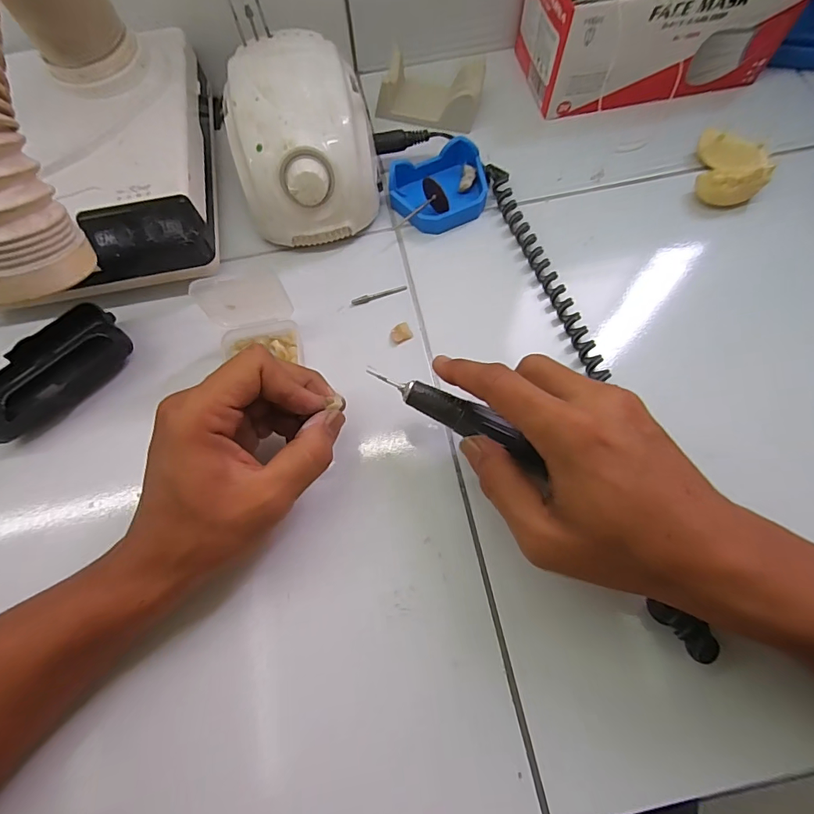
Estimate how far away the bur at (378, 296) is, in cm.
34.2
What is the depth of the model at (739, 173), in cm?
36.3
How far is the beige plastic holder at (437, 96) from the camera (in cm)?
39.9
